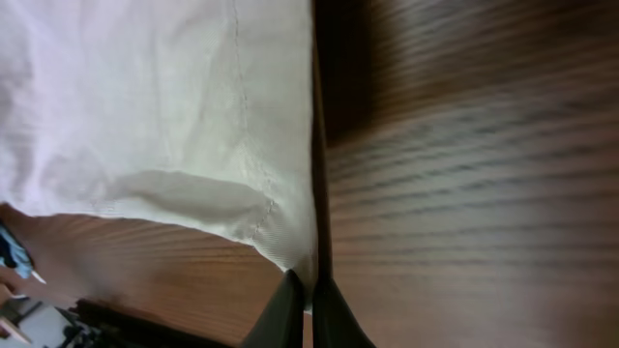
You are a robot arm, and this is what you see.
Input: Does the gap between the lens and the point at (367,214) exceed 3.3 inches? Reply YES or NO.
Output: YES
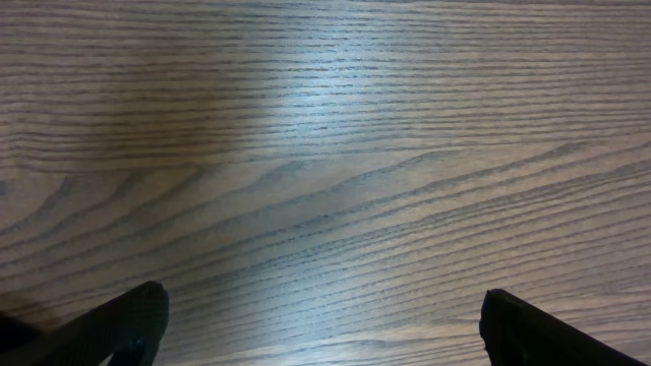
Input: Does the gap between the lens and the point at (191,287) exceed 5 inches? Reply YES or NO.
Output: YES
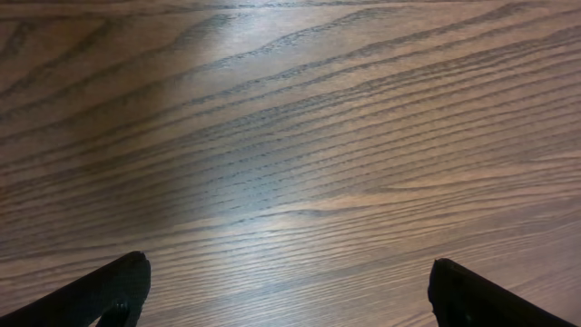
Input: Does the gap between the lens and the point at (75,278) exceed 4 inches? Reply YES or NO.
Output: YES
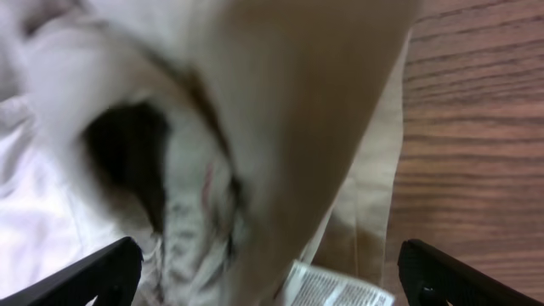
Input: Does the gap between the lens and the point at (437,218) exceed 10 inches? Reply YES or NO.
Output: NO
